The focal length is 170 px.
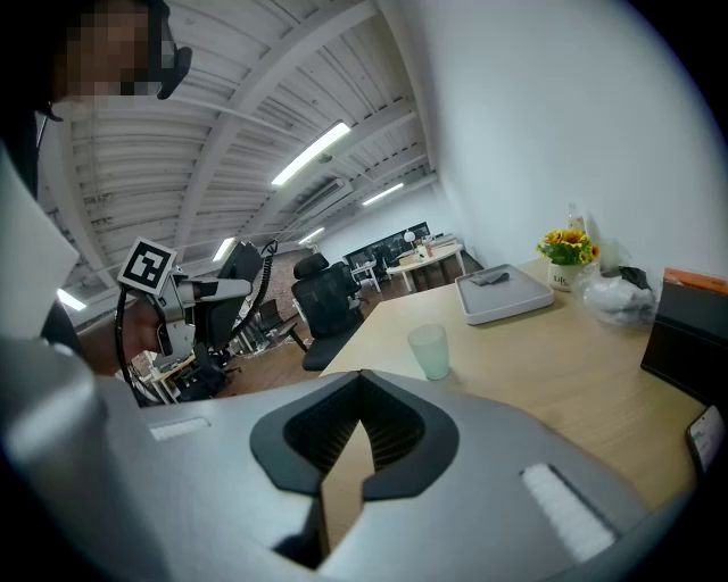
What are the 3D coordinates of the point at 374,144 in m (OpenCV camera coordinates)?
(0.252, -2.792, 2.732)

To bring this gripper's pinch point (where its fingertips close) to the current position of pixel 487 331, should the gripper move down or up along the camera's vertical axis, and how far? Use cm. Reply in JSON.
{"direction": "down", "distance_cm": 5.4}

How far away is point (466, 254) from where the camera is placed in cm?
404.7

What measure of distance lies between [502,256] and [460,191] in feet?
4.68

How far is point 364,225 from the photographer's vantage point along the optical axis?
4.86 metres

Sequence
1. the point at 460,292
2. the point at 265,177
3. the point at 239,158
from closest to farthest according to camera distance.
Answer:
the point at 460,292
the point at 239,158
the point at 265,177

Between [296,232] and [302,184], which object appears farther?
[296,232]

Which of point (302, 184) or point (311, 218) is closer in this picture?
point (302, 184)

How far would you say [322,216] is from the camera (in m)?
4.82

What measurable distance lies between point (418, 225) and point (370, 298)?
2447 millimetres

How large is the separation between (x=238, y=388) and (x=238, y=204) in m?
3.38

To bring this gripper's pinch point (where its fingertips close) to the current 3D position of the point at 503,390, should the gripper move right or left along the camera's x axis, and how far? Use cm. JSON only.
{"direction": "right", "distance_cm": 24.3}

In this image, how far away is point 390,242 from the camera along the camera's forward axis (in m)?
4.78

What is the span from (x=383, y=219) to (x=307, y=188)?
7.418 ft

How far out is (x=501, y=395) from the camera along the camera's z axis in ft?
0.68

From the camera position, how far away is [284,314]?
197.63 inches

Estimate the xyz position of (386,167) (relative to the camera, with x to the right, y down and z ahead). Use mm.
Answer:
(578, -2885, 3544)

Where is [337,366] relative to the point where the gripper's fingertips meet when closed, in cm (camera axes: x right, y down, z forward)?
(-7.1, 19.5, 41.1)

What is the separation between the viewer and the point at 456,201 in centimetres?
291.7

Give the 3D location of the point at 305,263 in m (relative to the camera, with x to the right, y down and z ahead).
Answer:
(-0.531, -0.247, 1.562)

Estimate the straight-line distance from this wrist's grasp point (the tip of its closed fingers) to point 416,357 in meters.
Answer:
0.26

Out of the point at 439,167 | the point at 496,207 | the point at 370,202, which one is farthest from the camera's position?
the point at 370,202

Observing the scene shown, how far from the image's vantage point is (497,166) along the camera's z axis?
2.853ft

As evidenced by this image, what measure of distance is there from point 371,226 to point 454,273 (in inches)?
110.06

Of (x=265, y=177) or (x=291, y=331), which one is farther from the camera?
(x=265, y=177)

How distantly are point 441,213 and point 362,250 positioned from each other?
249.0cm

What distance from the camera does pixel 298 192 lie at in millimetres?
2871
